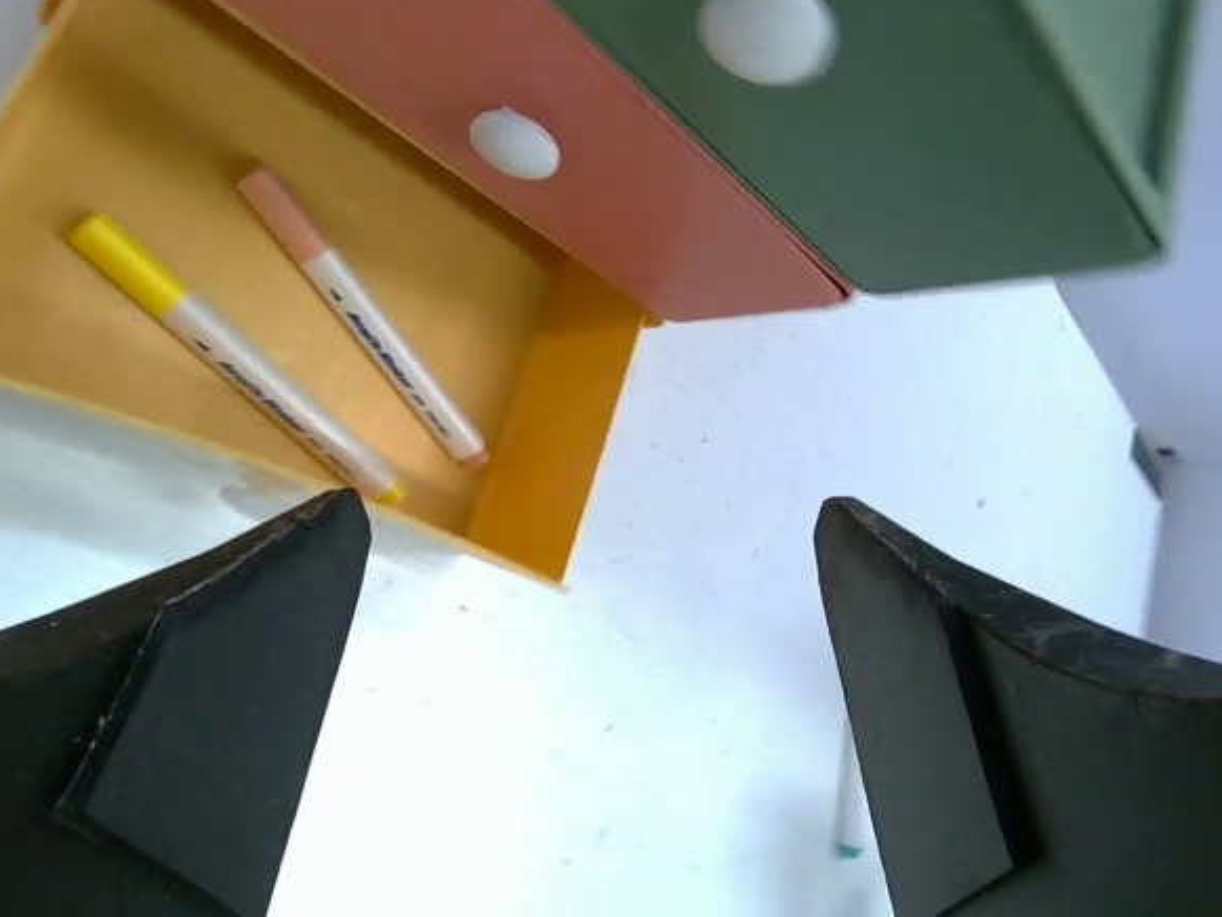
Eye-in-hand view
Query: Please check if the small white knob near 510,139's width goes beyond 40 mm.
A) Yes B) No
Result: B)
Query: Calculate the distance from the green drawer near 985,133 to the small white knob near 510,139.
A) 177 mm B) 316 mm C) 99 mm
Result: C)
